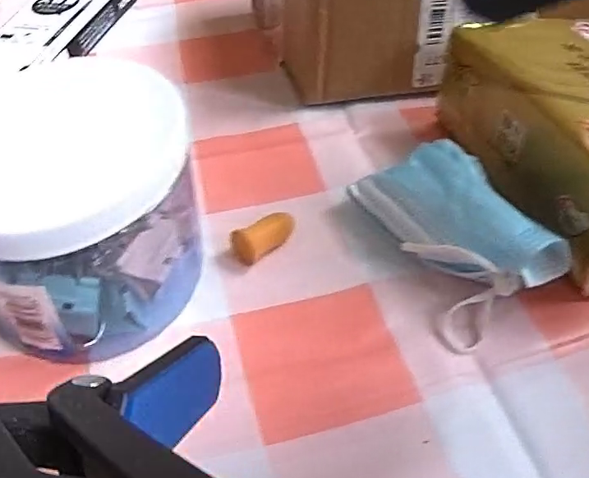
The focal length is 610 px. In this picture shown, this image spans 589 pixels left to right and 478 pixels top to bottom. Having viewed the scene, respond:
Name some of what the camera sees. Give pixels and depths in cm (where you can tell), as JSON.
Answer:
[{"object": "blue face mask", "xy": [459, 212], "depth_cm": 22.2}, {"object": "clear jar", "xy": [72, 212]}, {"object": "cardboard box", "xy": [377, 49], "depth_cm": 29.8}, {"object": "table", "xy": [343, 369], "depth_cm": 21.1}, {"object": "small orange earplug", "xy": [261, 236], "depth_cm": 24.2}]

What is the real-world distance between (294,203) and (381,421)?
111 millimetres

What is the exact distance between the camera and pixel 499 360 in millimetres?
210

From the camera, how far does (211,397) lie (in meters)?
0.141

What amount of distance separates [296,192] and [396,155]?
0.180 feet

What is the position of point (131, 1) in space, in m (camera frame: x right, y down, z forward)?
(-0.125, -0.169, 0.415)

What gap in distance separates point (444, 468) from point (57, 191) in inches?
5.78

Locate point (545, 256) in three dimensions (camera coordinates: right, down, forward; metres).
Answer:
(0.089, 0.007, 0.205)

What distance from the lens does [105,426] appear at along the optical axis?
8.4 centimetres

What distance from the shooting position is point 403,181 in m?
0.243

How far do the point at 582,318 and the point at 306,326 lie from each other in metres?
0.108

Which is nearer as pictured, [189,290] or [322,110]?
[189,290]

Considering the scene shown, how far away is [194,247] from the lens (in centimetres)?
23.5

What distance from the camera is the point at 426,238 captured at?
22.6cm

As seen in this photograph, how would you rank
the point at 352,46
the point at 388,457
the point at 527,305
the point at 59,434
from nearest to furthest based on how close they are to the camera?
the point at 59,434
the point at 388,457
the point at 527,305
the point at 352,46

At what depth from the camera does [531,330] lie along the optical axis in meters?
0.219

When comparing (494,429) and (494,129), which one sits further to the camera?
(494,129)

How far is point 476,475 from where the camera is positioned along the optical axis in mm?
179
